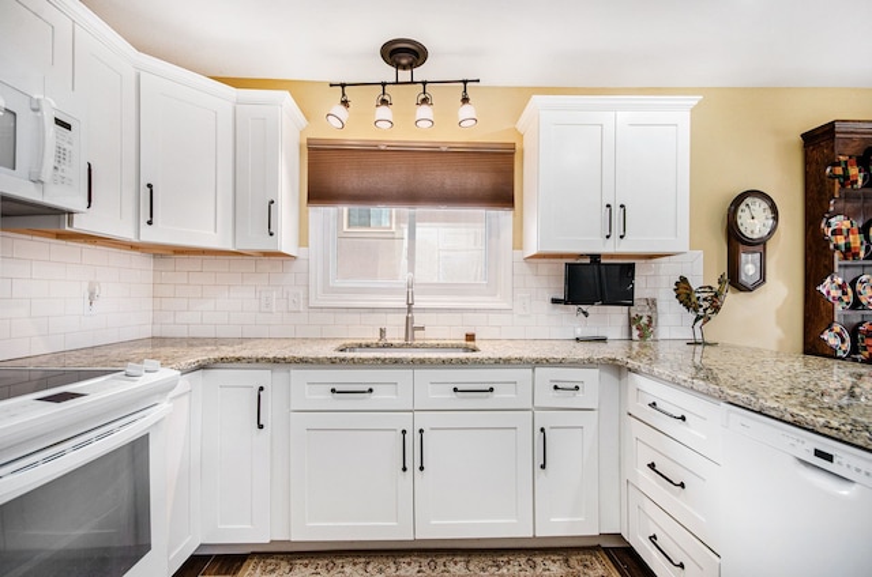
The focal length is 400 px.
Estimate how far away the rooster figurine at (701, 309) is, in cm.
216.8
